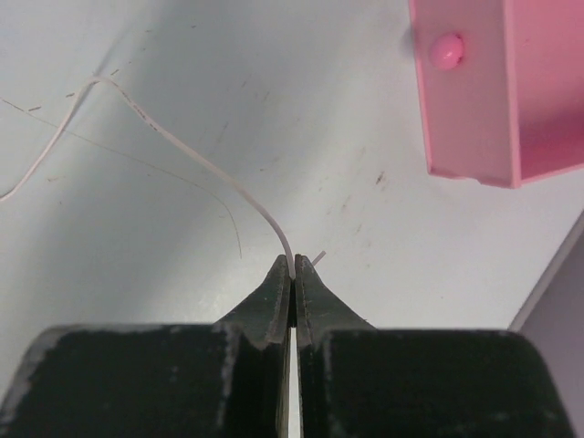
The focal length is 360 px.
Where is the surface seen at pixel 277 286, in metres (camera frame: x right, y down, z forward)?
(-0.005, 0.019, 0.104)

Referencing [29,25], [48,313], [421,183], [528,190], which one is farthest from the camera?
[528,190]

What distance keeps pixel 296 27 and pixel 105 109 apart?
12.0 centimetres

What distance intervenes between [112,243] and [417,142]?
0.683 ft

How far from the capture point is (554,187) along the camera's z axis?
10.97 inches

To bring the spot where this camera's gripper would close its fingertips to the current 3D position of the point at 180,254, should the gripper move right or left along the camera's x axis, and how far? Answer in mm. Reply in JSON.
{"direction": "left", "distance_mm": 72}

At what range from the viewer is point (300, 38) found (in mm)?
214

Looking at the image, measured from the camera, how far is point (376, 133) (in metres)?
0.24

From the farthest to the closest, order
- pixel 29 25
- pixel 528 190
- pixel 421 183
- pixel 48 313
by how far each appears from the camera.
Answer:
pixel 528 190 > pixel 421 183 > pixel 48 313 > pixel 29 25

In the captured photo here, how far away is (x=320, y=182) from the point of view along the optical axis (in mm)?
235

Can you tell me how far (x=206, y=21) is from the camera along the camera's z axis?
0.20 meters

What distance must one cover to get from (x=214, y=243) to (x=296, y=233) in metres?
0.05

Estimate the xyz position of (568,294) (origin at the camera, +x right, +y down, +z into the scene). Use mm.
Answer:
(258, 69, 334)

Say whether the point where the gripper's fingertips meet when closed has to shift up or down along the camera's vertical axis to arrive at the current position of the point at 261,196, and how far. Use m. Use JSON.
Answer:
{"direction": "up", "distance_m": 0.033}

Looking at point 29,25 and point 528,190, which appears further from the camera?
point 528,190

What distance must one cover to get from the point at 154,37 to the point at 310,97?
0.10 meters

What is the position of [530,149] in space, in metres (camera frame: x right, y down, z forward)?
(0.154, -0.047, 0.232)

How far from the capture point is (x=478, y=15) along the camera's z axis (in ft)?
0.59

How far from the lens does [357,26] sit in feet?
0.72

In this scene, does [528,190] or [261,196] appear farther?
[528,190]

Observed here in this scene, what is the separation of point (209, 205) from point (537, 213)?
25.2 cm

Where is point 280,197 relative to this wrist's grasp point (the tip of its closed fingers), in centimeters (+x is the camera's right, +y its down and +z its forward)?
(-0.9, -3.2, 8.2)

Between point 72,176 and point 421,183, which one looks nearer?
point 72,176

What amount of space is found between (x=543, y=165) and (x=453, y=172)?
0.161 ft

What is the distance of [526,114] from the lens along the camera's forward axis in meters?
0.25

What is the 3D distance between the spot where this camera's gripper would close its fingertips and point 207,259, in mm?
98

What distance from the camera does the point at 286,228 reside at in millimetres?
237
